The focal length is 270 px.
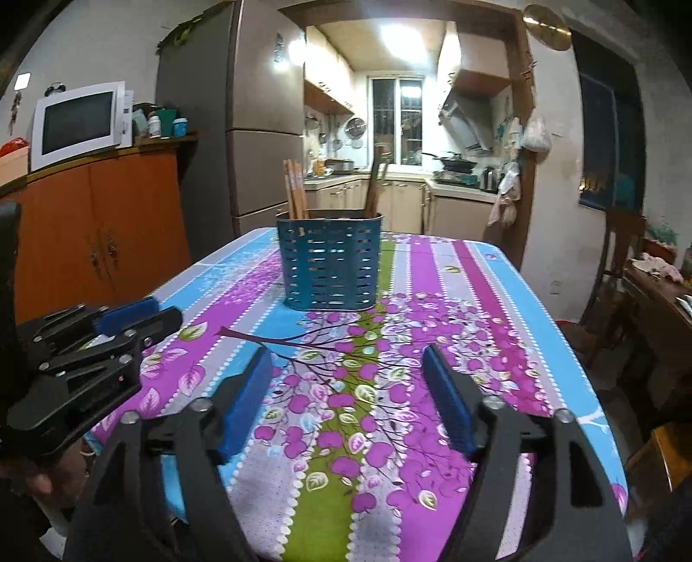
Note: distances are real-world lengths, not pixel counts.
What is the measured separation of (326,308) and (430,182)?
219.0 centimetres

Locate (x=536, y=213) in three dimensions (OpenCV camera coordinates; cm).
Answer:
(109.0, -41.9, 121.1)

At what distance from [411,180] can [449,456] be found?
3.171 m

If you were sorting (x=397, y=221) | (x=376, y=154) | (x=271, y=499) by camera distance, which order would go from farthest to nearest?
1. (x=397, y=221)
2. (x=376, y=154)
3. (x=271, y=499)

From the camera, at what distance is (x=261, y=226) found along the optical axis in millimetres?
1096

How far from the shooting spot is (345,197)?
2.512 meters

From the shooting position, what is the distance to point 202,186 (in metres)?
0.951

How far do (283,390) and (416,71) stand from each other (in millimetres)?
3961

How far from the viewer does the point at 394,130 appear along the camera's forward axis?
321.3cm

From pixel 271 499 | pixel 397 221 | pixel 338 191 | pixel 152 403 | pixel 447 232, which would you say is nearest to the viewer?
pixel 271 499

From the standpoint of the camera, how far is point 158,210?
2.639 ft

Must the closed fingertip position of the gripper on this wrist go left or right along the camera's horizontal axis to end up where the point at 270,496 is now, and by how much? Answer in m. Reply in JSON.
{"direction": "left", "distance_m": 0.062}

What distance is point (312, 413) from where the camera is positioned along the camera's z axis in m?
0.237

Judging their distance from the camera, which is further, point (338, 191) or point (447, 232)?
point (338, 191)

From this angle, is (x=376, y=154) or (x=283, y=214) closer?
(x=376, y=154)

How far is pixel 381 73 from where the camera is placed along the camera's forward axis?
2757 mm

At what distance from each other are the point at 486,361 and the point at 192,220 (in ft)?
3.985

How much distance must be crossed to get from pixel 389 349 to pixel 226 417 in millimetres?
271

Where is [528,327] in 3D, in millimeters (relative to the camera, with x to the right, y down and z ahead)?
(286, 67, 346)

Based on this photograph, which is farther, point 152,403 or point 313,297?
point 313,297

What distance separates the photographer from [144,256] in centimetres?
77.6

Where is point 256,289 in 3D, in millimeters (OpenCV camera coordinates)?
(-168, 7, 470)

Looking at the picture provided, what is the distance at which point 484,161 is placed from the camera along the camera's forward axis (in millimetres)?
2042

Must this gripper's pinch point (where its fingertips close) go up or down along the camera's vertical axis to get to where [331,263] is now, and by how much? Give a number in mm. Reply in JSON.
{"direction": "up", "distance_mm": 68}

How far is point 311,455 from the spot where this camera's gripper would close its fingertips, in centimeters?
13.3

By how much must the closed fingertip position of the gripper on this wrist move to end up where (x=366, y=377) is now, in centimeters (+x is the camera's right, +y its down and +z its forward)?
(1.9, 6.5, 15.4)

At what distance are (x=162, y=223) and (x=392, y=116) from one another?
3.390 m
